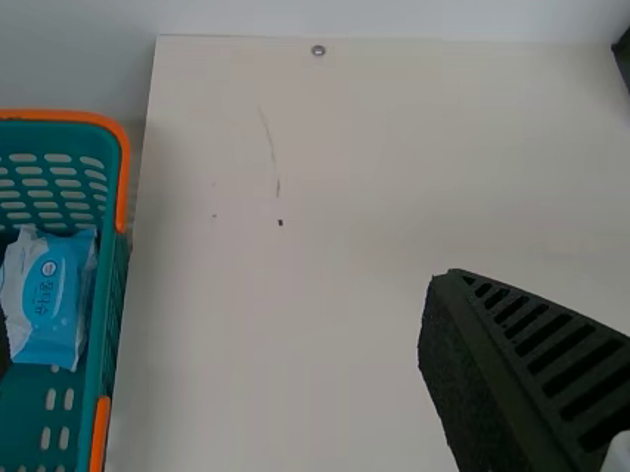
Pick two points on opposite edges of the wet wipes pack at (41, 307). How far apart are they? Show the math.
Actual span ≈ 13.2 cm
Endpoints: (36, 362), (50, 235)
Span in the image = √((50 - 36)² + (362 - 235)²) = 128 px
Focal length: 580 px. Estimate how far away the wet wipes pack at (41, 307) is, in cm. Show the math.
Distance from the camera = focal length × actual span / span in the image = 580 × 13.2 / 128 = 59.8 cm
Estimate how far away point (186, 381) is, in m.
0.440
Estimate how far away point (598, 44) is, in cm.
60.3
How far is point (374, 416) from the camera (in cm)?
42.8
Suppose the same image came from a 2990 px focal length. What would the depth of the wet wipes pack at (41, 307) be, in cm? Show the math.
Distance from the camera = focal length × actual span / span in the image = 2990 × 13.2 / 128 = 308.3 cm
